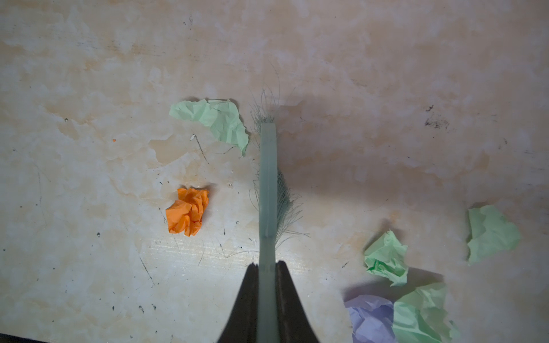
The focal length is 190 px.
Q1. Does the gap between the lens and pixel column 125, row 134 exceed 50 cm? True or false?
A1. False

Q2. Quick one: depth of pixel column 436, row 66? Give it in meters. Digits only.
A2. 0.214

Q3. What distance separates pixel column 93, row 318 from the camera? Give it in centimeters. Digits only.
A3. 21.0

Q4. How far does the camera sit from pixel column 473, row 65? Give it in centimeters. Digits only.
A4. 21.3

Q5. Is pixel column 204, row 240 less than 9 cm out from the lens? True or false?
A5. False

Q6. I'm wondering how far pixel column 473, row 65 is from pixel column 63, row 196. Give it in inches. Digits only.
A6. 18.7

